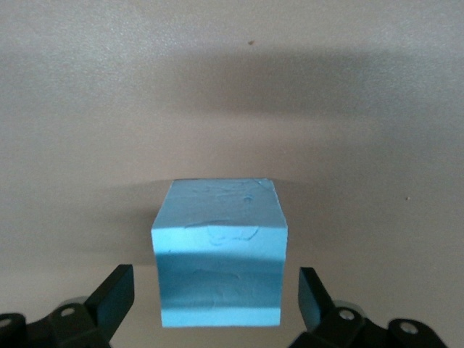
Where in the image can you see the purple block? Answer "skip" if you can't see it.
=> skip
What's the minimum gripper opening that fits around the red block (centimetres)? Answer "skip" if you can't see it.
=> skip
